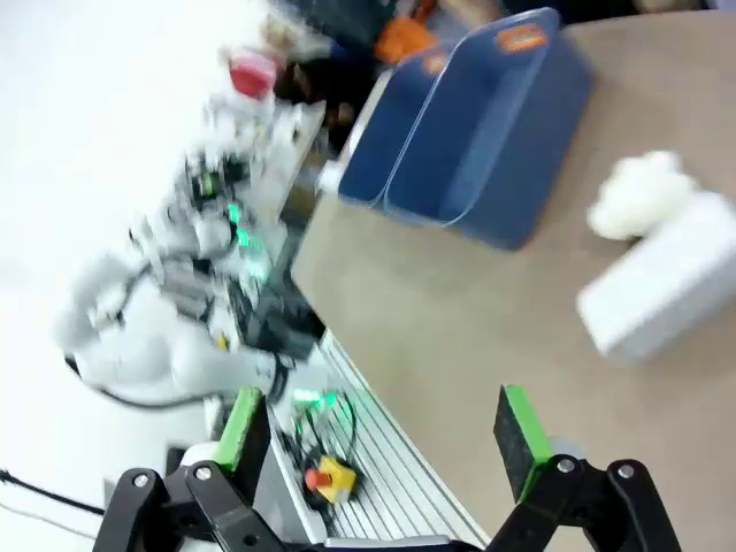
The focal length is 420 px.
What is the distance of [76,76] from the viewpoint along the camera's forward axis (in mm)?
3219

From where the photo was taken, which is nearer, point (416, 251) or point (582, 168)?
point (582, 168)

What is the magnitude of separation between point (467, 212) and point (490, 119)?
0.256 meters

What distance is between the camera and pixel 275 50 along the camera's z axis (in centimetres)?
435.0

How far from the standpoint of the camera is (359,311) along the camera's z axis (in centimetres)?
72.0

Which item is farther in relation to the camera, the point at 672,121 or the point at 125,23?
the point at 125,23

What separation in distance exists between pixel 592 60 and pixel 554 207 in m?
0.208

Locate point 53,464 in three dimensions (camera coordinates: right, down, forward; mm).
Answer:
(-2424, 1380, 2318)

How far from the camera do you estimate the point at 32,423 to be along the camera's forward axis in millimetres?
2451

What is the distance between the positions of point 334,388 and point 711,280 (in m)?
0.913

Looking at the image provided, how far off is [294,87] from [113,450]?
302.0 cm

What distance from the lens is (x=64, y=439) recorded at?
2.531 m

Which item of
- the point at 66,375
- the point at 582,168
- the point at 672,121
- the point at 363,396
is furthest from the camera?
the point at 66,375

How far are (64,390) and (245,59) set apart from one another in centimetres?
398.3

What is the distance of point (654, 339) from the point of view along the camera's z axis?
241 mm

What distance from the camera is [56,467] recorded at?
2.310 meters

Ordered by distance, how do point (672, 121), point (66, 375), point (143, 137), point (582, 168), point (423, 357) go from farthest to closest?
point (143, 137), point (66, 375), point (423, 357), point (582, 168), point (672, 121)

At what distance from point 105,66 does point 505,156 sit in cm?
471.6

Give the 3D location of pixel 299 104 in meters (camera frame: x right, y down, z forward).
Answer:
(-0.445, -1.154, 2.474)

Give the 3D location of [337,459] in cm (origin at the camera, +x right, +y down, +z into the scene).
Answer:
(-6.8, 37.4, 83.5)

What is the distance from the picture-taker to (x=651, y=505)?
2.75 inches

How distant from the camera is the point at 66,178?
11.640 feet

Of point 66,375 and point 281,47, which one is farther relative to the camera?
point 281,47
